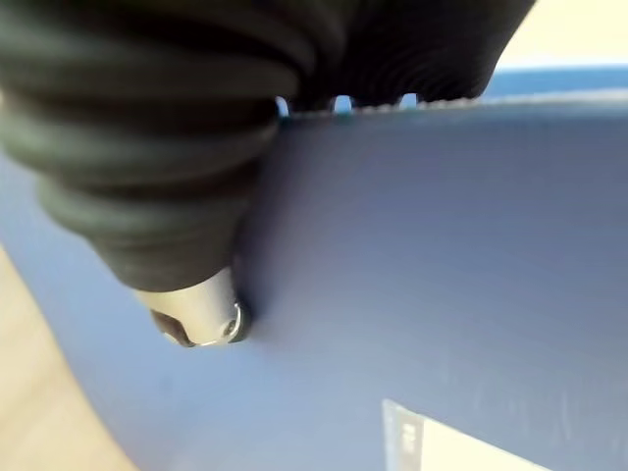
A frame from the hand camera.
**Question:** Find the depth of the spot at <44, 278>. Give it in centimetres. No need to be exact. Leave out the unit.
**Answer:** 14

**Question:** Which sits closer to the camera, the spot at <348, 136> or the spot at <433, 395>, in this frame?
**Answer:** spot at <348, 136>

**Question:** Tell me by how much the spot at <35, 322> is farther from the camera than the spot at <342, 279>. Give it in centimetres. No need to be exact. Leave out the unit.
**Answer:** 8

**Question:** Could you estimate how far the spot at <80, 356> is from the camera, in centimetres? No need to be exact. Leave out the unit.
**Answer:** 16

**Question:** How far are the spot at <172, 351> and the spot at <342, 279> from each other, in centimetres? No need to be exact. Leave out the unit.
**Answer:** 8

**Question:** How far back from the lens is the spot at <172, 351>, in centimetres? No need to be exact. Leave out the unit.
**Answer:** 13

